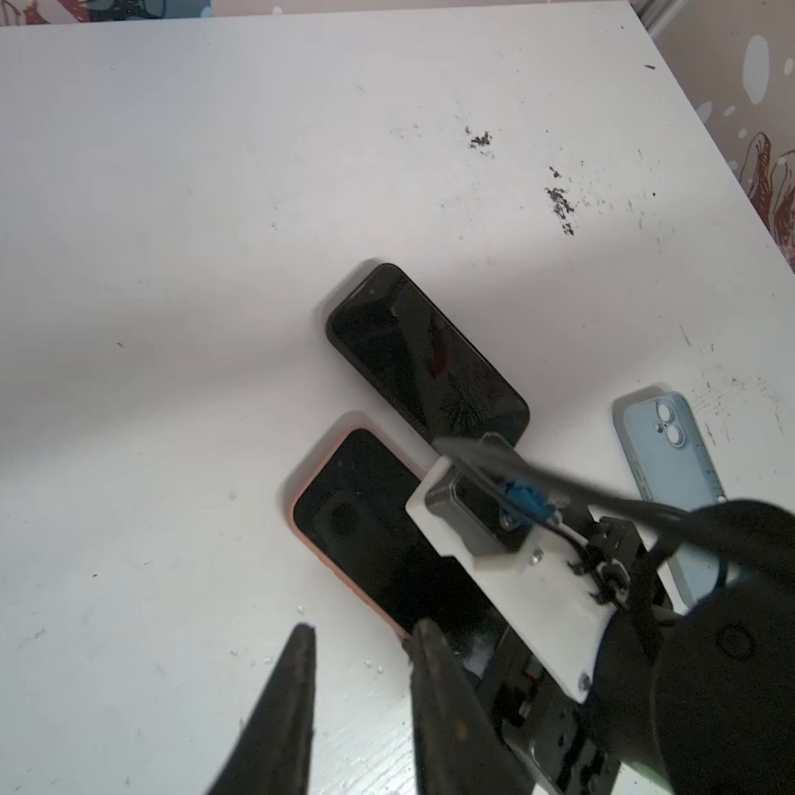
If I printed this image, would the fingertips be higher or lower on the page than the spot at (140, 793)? The fingertips are higher in the image.
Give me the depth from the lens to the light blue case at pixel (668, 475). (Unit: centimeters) 35.8cm, roughly.
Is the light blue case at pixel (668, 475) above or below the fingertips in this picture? The light blue case at pixel (668, 475) appears above the fingertips in the picture.
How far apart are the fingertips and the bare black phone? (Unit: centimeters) Roughly 22.4cm.
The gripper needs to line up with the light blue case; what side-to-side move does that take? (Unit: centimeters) It's 24.9cm to the right.
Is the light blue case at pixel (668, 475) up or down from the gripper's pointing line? Shift down.
